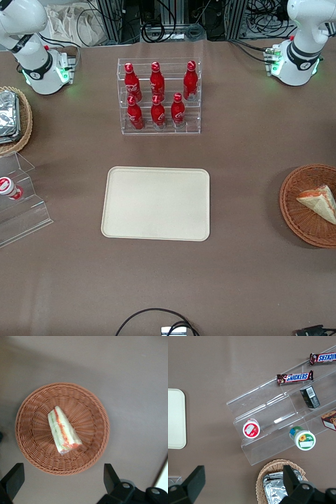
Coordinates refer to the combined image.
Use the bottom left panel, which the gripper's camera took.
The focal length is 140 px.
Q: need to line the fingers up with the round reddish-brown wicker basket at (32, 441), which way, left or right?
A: Left
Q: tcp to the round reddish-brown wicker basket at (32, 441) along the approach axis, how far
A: 0.296 m
